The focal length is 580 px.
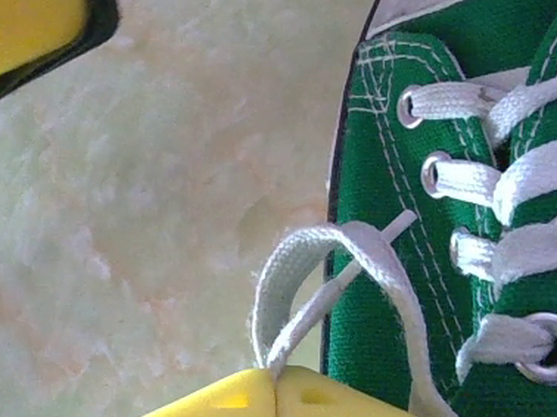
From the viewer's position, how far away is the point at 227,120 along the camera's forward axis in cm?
21.1

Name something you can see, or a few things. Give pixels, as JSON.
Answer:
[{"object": "lace", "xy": [305, 261]}]

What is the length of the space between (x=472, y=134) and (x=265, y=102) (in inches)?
4.19

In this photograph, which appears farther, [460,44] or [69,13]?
[460,44]

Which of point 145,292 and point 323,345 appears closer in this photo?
point 323,345

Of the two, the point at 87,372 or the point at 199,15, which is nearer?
the point at 87,372

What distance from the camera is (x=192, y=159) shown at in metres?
0.21

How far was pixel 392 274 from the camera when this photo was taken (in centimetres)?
9.1

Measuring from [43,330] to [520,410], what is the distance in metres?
0.20

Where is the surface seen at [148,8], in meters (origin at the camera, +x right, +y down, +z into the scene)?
(-0.066, -0.101, 0.281)

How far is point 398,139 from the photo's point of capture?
0.13 m

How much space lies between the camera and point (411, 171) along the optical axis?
0.12 metres

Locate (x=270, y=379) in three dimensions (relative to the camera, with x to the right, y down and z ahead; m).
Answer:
(-0.001, 0.025, 0.086)

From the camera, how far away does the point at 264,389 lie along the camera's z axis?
8.3cm

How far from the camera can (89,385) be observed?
0.656ft

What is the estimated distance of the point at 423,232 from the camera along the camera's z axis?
119 mm

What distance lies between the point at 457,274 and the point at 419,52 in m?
0.05

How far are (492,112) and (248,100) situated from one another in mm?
119
